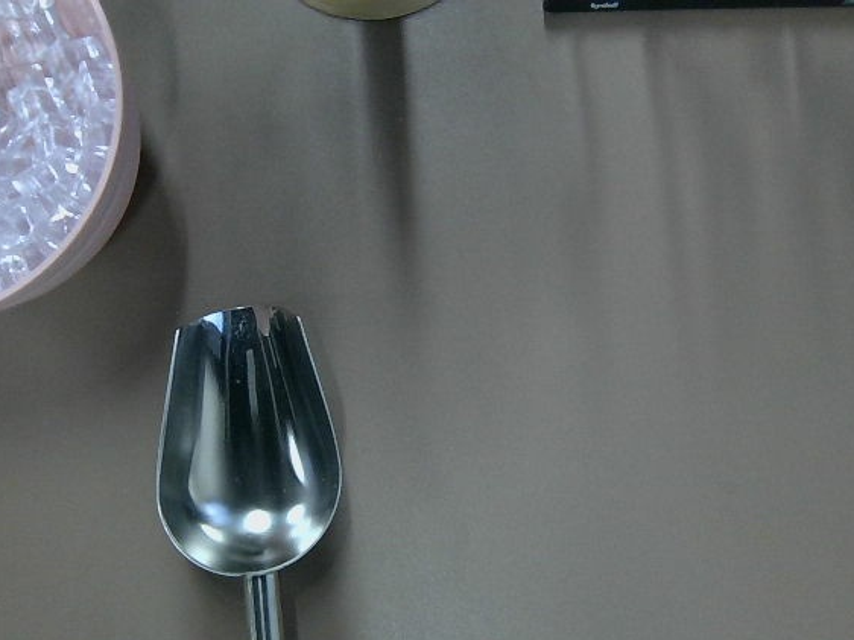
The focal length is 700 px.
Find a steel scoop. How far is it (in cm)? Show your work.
Location: (249, 455)
Edges: (160, 518), (333, 518)
Size in the image = 333 - 160 = 173 px
Physical size ≈ 9.0 cm
Distance from the camera = focal length · physical size / size in the image = 700 · 9.0 / 173 = 36.4 cm
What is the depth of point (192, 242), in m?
0.413
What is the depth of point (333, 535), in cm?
40.7
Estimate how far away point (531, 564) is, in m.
0.405
